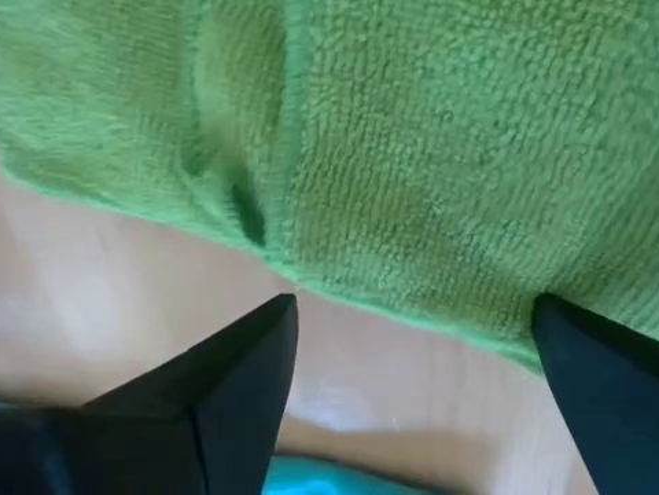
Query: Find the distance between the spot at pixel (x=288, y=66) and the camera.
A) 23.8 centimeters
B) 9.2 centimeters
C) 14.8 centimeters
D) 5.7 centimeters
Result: B
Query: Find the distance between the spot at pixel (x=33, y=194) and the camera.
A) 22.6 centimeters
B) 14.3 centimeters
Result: B
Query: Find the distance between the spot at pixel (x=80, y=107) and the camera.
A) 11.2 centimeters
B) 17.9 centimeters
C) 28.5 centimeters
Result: A
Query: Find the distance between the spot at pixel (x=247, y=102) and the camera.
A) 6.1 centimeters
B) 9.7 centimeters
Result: B
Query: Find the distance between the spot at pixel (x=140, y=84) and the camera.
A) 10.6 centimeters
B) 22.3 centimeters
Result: A
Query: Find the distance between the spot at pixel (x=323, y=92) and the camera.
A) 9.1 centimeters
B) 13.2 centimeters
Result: A
